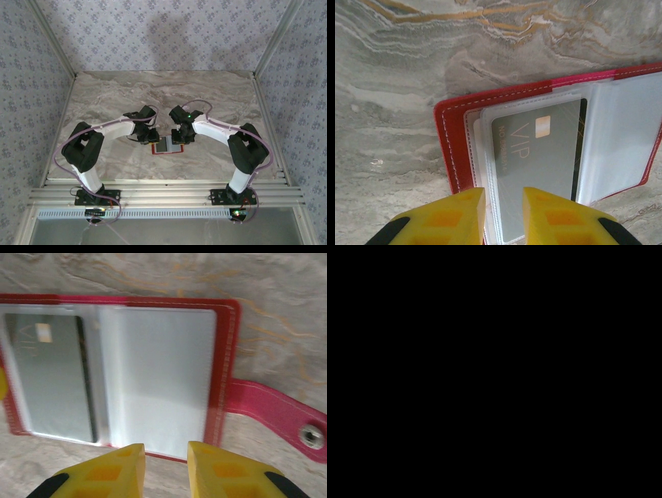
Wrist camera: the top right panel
The camera's distance to the marble table at (397, 102) comes out to 8.1 centimetres.
The scene depth at the grey credit card at (539, 163) is 11.0 centimetres.
Checking the red card holder at (453, 153) against point (419, 228), the farther from the camera turns out to be the red card holder at (453, 153).
From the viewpoint of this photo, point (459, 52) is 8.2 centimetres away.
In this image, the depth of point (378, 181) is roughly 9.0 centimetres.
